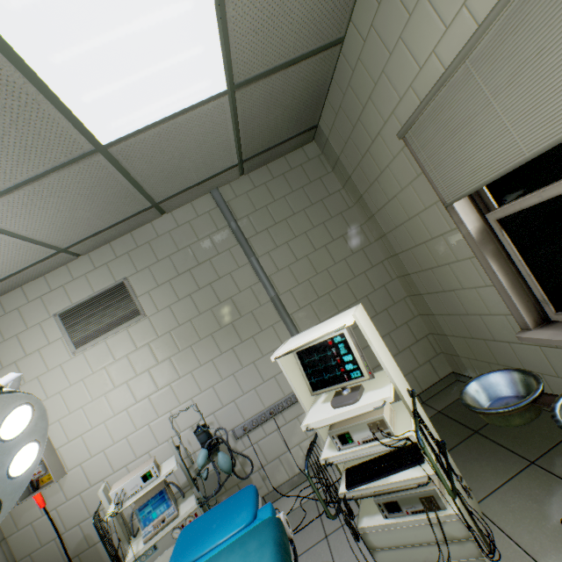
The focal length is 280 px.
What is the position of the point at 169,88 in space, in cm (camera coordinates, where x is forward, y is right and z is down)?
(177, -70, -122)

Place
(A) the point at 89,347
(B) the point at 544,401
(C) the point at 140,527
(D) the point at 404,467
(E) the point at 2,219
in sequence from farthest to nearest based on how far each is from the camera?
(A) the point at 89,347, (C) the point at 140,527, (E) the point at 2,219, (D) the point at 404,467, (B) the point at 544,401

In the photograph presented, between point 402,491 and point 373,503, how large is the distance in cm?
29

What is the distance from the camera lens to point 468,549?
138 centimetres

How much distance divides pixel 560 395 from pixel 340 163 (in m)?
2.72

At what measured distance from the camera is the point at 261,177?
3.35 meters

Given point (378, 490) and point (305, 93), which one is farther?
point (305, 93)

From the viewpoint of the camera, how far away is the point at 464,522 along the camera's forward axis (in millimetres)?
1380

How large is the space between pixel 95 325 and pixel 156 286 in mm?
746

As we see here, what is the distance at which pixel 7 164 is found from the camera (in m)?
1.67

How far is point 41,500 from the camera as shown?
9.00 feet

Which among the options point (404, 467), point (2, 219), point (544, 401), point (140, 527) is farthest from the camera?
point (140, 527)

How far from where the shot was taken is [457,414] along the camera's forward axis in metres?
2.69

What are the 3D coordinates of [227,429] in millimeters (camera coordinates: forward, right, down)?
(2998, -567, 1588)

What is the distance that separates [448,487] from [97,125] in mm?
2723

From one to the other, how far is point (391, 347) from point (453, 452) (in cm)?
114

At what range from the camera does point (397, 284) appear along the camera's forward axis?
332cm

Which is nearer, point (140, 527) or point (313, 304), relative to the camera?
point (140, 527)

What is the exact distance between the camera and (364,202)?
3117 mm

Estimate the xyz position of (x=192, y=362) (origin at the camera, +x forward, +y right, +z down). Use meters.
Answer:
(3.05, -0.96, 0.88)

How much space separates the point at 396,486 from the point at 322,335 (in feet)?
3.07

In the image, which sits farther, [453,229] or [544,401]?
[453,229]

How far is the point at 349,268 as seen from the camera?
10.8 ft
